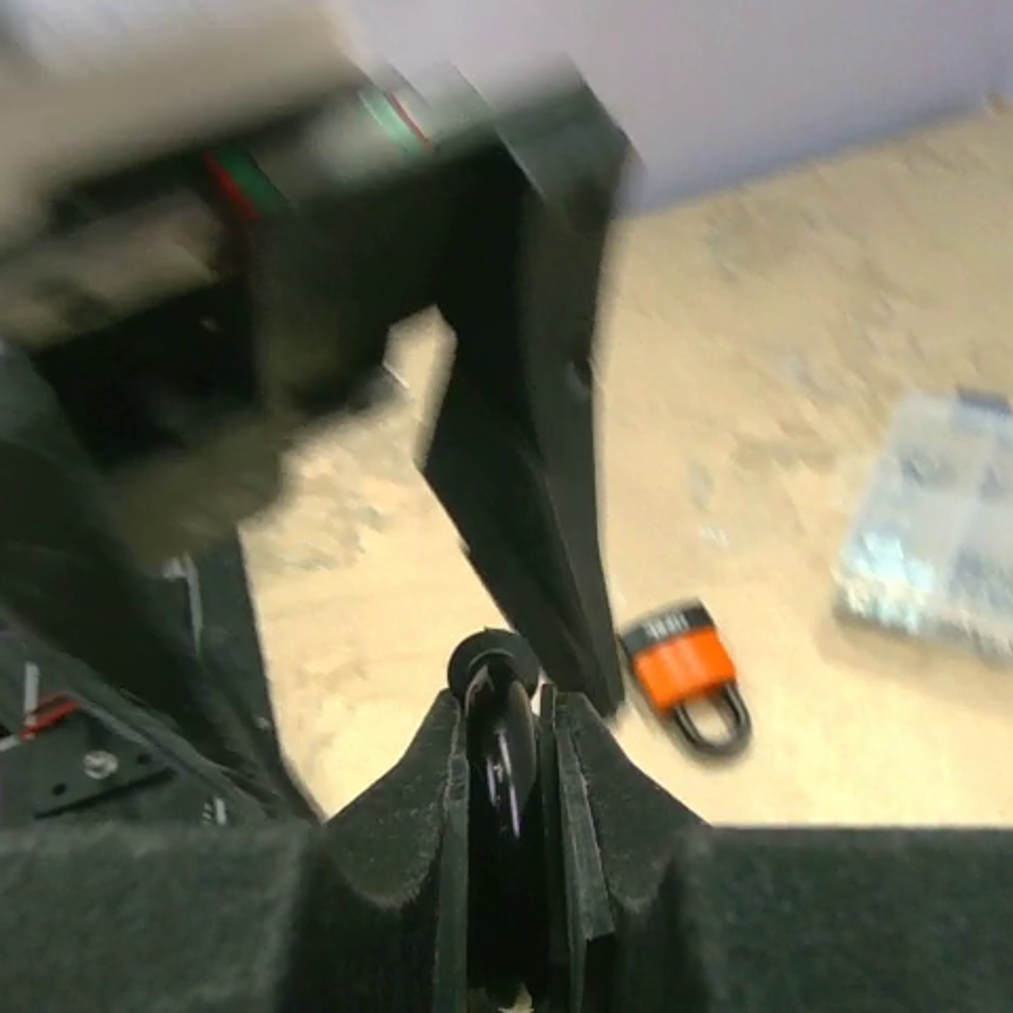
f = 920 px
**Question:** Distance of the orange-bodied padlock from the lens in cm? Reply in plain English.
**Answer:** 42 cm.

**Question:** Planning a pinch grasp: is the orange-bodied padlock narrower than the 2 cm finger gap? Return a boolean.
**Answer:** False

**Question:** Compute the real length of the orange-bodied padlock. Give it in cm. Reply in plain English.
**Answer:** It comes to about 7 cm.

